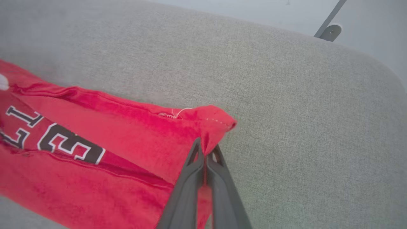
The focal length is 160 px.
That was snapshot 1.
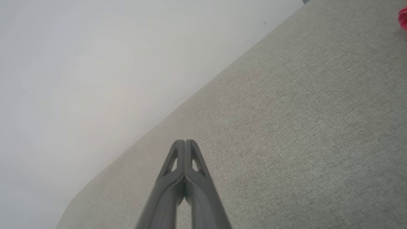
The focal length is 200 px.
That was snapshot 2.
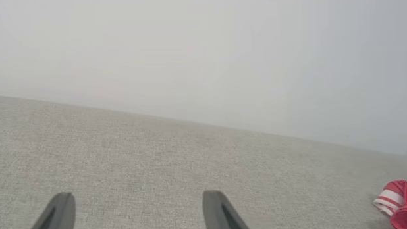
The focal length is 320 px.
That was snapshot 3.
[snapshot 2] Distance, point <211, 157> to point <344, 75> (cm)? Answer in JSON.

{"answer_cm": 17.2}

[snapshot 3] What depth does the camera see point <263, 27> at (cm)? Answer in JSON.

{"answer_cm": 65.3}

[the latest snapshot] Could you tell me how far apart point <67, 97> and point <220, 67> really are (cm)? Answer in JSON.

{"answer_cm": 31.6}

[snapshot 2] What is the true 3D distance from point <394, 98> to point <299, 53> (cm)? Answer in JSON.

{"answer_cm": 13.5}

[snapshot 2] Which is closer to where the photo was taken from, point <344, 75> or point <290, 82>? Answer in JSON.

{"answer": "point <344, 75>"}

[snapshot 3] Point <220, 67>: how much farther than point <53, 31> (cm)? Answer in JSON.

{"answer_cm": 8.9}

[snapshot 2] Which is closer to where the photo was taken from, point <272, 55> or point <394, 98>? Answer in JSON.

{"answer": "point <394, 98>"}

